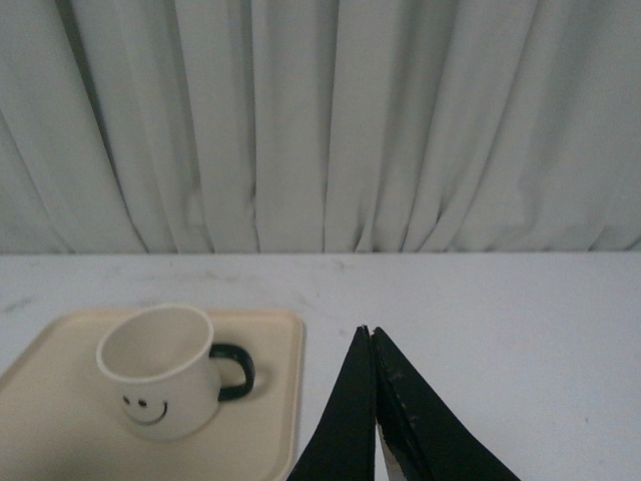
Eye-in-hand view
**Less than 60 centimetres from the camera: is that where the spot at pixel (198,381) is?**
yes

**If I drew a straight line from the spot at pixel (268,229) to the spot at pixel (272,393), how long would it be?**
roughly 26 centimetres

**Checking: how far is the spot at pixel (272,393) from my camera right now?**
roughly 40 centimetres

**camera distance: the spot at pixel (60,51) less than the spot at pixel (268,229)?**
yes

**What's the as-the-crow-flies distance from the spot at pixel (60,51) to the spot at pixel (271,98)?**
roughly 24 centimetres

